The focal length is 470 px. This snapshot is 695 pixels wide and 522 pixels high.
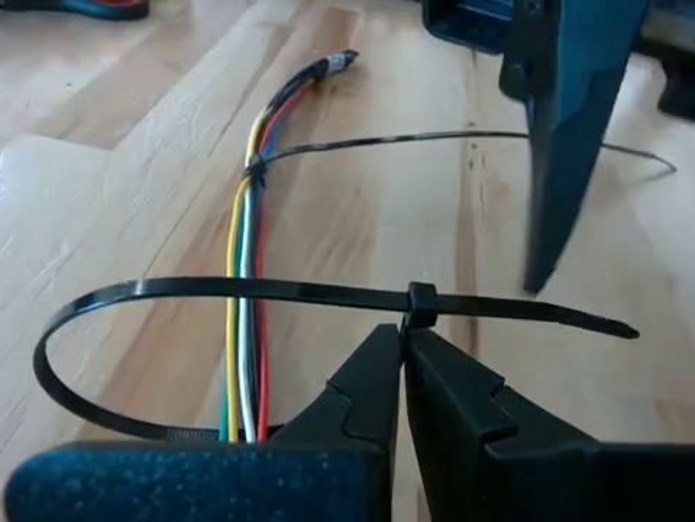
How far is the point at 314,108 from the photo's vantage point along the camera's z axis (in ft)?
0.922

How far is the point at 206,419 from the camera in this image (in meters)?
0.138

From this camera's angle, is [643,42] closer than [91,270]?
Yes

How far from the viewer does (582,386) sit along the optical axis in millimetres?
164

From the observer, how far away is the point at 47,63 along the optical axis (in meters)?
0.276

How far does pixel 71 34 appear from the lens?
30.7 centimetres

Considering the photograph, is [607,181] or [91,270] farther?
[607,181]

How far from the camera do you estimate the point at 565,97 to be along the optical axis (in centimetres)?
10.8

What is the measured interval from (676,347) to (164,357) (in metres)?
0.193

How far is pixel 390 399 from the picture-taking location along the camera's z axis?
6.9cm

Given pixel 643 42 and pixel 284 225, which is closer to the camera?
pixel 643 42

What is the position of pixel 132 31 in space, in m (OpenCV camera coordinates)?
(-0.147, -0.157, 0.322)

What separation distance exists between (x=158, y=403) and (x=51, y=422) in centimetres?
2.8

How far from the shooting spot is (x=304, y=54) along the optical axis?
334 mm

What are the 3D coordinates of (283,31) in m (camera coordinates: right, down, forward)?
(-0.049, -0.176, 0.359)

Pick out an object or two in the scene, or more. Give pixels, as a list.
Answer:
- black zip tie [151,287]
- cables [248,239]
- thinner tie [468,135]

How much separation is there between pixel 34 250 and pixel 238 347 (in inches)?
3.56

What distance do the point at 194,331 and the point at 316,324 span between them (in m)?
0.042
